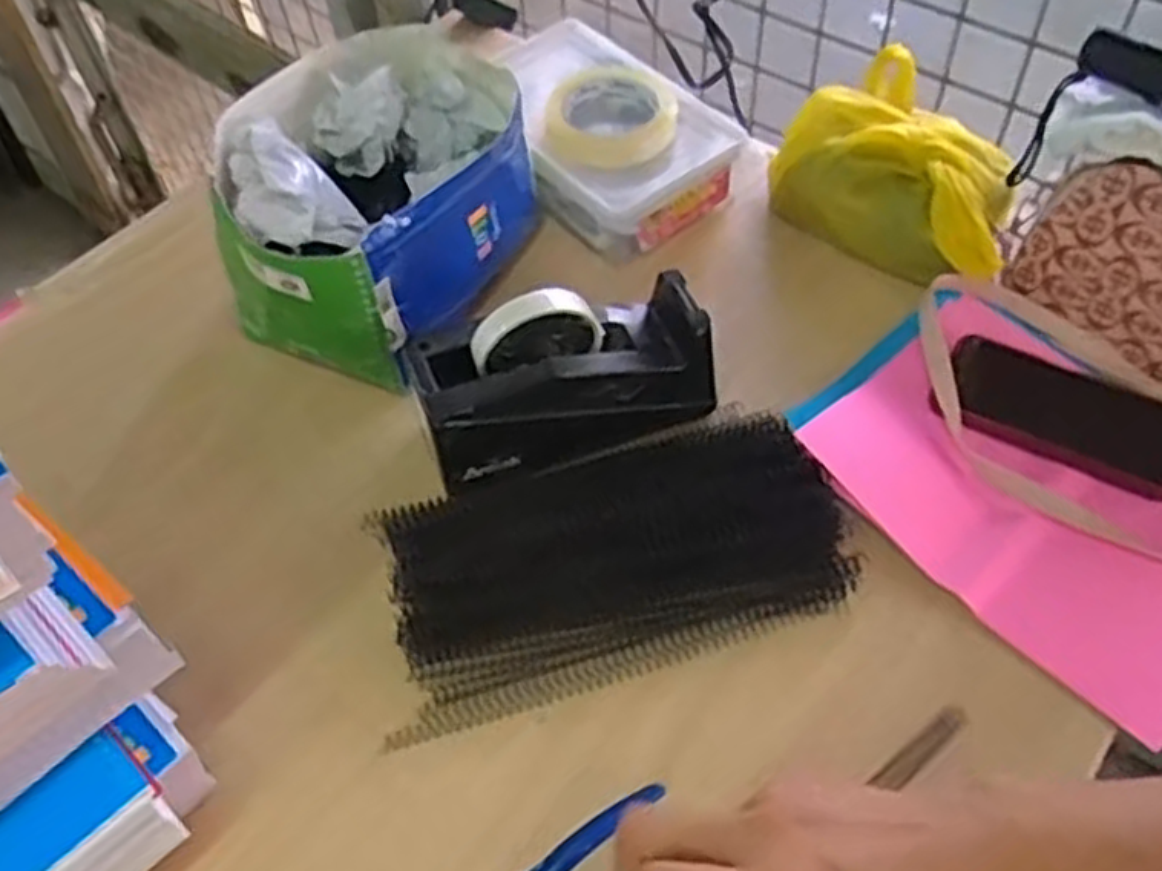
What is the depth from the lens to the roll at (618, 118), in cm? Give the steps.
Edges: (543, 117), (678, 117)
Real span across the view ≈ 10.9 cm
Span in the image = 678 − 543 = 135 px
Focal length ≈ 1040 px
Depth = focal length × real span ÷ span in the image = 1040 × 10.9 ÷ 135 = 84.0 cm
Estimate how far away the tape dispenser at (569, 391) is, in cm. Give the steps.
Edges: (424, 419), (712, 338)
Real span across the view ≈ 19.8 cm
Span in the image = √((712 − 424)² + (419 − 338)²) = 299 px
Depth = focal length × real span ÷ span in the image = 1040 × 19.8 ÷ 299 = 68.9 cm
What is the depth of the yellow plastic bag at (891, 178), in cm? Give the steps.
Edges: (778, 148), (1003, 265)
Real span across the view ≈ 19.5 cm
Span in the image = √((1003 − 778)² + (265 − 148)²) = 254 px
Depth = focal length × real span ÷ span in the image = 1040 × 19.5 ÷ 254 = 79.8 cm
